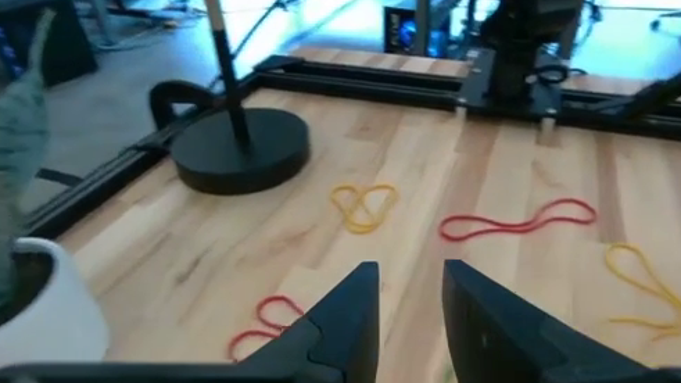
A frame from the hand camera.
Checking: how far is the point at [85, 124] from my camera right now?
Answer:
~2628 mm
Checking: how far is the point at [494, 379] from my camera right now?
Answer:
~71 mm
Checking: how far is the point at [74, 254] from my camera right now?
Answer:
~414 mm
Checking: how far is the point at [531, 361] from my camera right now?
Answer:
~59 mm
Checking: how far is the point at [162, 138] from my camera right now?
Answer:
~549 mm
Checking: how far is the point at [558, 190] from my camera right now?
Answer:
~438 mm
